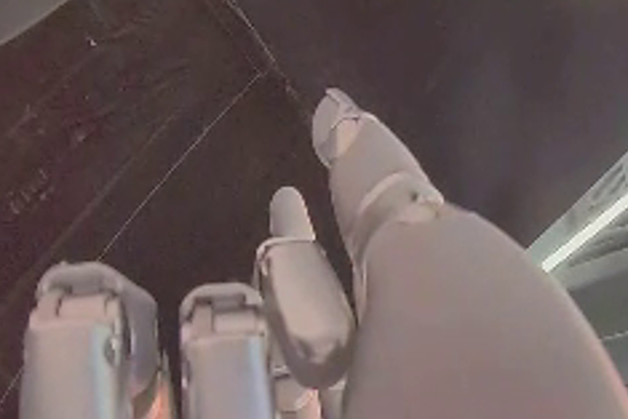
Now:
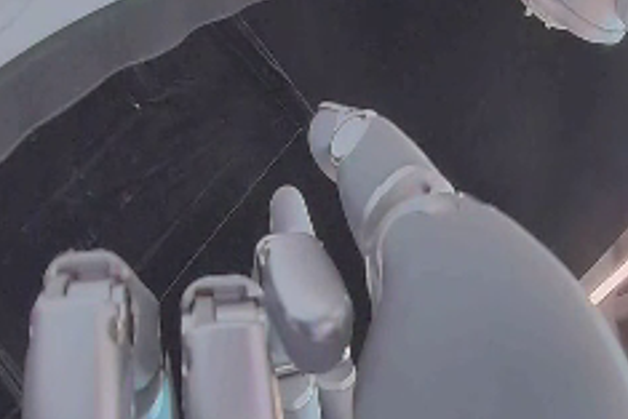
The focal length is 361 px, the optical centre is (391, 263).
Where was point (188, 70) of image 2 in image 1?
[146, 7]
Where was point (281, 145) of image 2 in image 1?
[239, 90]
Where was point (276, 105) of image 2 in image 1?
[234, 48]
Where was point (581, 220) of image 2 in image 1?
[538, 188]
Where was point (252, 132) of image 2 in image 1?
[209, 73]
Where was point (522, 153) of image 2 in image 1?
[480, 114]
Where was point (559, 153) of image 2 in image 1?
[517, 117]
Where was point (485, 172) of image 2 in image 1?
[441, 129]
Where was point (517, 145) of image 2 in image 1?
[475, 105]
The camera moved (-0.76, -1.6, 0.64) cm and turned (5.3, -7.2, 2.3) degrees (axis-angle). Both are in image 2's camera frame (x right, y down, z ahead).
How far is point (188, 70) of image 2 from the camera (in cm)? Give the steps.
Same point in image 1: (146, 7)
Lens distortion: too large to triangulate
Depth by eye ≈ 69.9 cm
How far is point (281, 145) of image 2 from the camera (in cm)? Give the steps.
Same point in image 1: (239, 90)
Lens distortion: too large to triangulate
Depth by eye ≈ 88.8 cm
